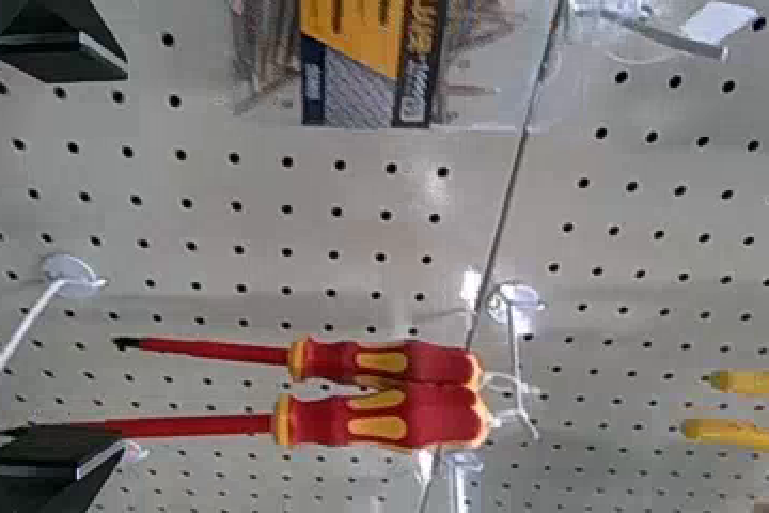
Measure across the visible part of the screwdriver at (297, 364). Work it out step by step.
Actual size ≈ 2.0 cm
Edge pixels: (297, 379), (298, 341)
Size in pixels = √((298 − 297)² + (379 − 341)²) = 38 px
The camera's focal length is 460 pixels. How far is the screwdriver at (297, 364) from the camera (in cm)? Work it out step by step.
Distance from the camera = focal length × actual size ÷ size in pixels = 460 × 2.0 ÷ 38 = 24.2 cm
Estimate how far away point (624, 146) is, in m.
0.254
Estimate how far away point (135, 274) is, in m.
0.293
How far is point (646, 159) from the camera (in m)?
0.257
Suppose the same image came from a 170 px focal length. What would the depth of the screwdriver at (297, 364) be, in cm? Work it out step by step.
Distance from the camera = focal length × actual size ÷ size in pixels = 170 × 2.0 ÷ 38 = 8.9 cm
